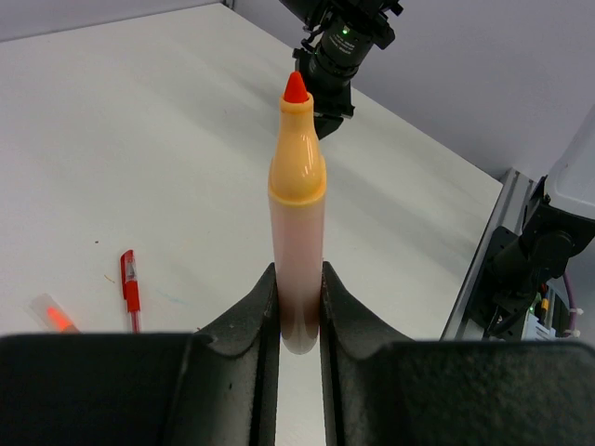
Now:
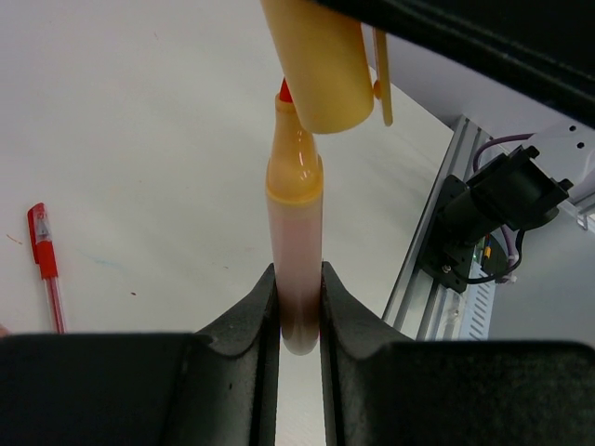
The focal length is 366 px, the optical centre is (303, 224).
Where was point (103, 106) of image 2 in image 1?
[182, 171]
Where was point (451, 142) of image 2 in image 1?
[500, 195]
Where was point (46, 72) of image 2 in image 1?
[141, 146]
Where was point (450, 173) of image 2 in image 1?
[500, 224]
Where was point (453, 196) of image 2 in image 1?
[503, 246]
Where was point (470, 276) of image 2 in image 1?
[525, 328]
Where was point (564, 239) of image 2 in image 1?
out of view
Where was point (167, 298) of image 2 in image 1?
hidden
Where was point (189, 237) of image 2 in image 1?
[247, 281]
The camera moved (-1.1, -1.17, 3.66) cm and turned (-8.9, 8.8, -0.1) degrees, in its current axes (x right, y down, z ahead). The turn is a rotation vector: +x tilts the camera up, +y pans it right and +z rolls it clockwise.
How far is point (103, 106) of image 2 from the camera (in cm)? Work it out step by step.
Match in image 1: (182, 171)
Lens distortion: small
Without the rotation = (182, 171) rotated by (8.9, -8.8, 0.1) degrees = (110, 105)
Parallax in x = 110 - 103 = 7 px, too small to triangulate
Depth ≈ 37.5 cm
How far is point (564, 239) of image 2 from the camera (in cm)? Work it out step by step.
Match in image 1: out of view, so can't triangulate
Depth ≈ 63.0 cm
